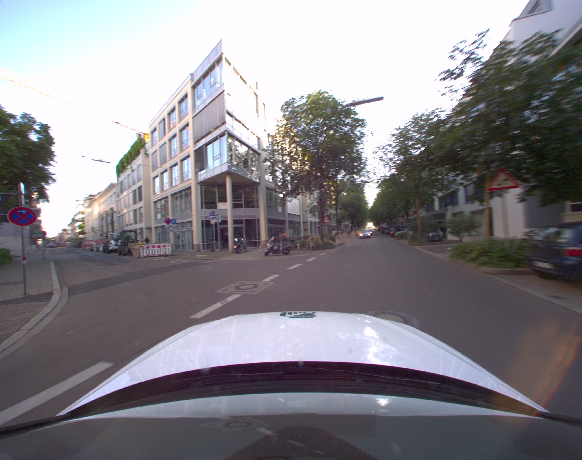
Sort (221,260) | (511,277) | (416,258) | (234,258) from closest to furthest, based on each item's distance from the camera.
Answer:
(511,277), (416,258), (221,260), (234,258)

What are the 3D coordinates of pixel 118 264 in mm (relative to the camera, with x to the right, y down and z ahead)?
(-11092, 2188, 14285)

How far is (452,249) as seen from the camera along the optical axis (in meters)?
9.45

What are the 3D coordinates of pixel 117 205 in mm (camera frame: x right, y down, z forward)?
(-35195, -4867, 45021)

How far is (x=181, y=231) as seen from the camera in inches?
953

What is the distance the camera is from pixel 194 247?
69.6 ft

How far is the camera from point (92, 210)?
71182 millimetres

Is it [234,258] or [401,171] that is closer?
[401,171]

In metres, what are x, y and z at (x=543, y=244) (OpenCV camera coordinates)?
(6.07, 0.34, 5.15)

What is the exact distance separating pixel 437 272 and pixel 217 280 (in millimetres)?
7264

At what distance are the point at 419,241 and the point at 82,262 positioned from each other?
2779 centimetres

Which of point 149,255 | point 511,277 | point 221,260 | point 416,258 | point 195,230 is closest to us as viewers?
point 511,277

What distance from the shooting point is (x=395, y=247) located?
55.6ft

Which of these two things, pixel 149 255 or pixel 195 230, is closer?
pixel 149 255

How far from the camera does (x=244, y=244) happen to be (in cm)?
1902

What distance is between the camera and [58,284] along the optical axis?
8.51 meters

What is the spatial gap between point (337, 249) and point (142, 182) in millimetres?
30925

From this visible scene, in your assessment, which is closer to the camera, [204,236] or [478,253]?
[478,253]

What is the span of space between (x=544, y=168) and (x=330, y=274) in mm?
8341

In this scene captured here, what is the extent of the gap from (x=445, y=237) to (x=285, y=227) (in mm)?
17196

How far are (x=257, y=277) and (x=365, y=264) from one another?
14.8ft

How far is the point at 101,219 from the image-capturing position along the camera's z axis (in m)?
60.4

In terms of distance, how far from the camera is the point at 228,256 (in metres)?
16.3
